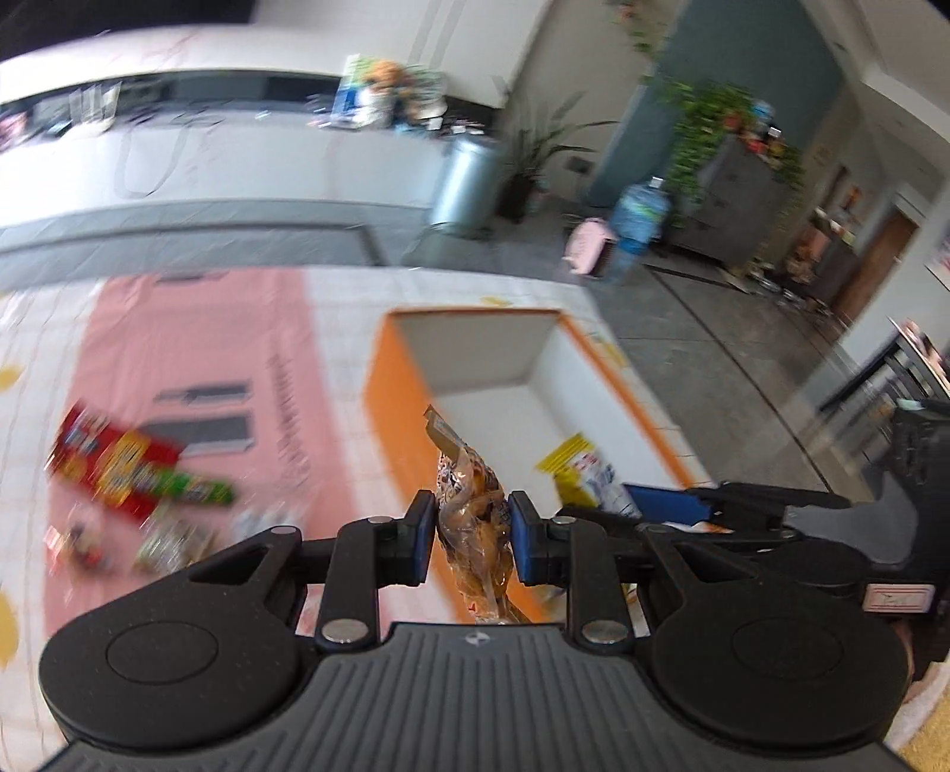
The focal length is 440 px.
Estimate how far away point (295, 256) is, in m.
1.311
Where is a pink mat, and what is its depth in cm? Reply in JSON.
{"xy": [196, 356], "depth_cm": 41.1}
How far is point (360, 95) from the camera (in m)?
1.474
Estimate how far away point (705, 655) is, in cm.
4.9
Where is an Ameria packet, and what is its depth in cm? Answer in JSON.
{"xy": [579, 468], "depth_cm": 21.3}
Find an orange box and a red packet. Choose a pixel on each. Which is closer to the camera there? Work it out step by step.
Orange box: at (395, 428), depth ~ 38.2 cm
Red packet: at (110, 461), depth ~ 27.4 cm
Comparison: 27.4 < 38.2
Closer to the camera: red packet
